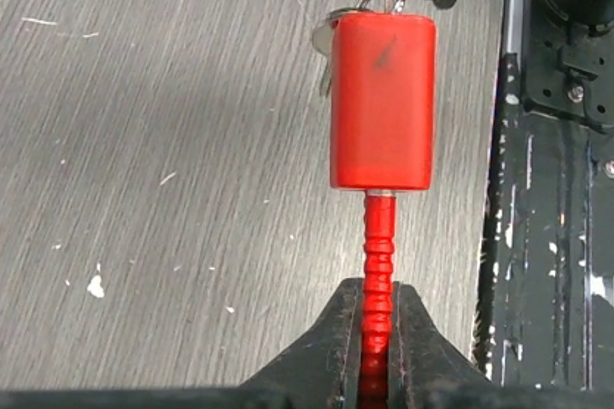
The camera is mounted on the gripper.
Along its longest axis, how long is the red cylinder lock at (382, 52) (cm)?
roughly 3.0 cm
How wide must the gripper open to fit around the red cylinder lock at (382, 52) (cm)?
roughly 1.8 cm
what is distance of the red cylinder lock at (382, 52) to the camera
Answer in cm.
roughly 9.9 cm
